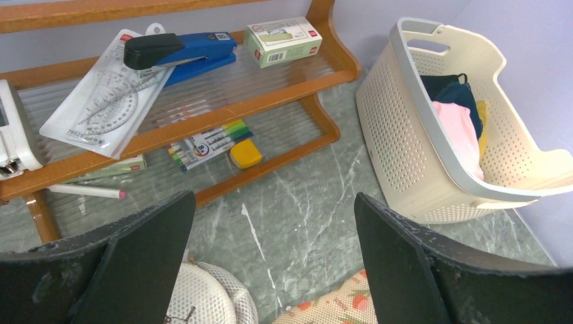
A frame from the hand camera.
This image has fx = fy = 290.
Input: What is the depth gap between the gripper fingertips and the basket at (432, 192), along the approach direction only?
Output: 17.7 cm.
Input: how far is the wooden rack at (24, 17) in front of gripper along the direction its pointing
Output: 12.2 cm.
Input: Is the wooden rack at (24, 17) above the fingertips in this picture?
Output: Yes.
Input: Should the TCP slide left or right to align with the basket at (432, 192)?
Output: Right.
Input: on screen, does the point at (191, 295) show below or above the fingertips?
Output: Below.
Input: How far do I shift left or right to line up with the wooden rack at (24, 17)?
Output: Left 17.5 cm.
